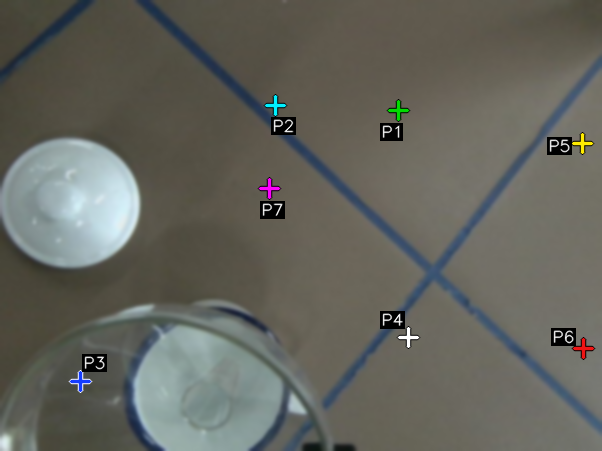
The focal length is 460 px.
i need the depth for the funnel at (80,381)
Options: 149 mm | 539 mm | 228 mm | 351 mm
228 mm
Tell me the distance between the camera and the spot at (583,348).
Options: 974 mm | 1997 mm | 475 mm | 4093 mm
475 mm
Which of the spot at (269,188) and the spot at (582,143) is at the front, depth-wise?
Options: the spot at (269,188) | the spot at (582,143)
the spot at (269,188)
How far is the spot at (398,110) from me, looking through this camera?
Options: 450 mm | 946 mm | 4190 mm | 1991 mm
450 mm
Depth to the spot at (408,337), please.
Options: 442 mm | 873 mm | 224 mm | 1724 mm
442 mm
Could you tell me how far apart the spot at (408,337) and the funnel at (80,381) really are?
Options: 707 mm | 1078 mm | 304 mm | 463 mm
304 mm
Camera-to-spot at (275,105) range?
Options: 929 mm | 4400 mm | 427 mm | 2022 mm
427 mm
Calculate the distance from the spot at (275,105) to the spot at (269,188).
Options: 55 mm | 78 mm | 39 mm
78 mm
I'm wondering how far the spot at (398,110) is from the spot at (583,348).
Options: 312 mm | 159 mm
312 mm
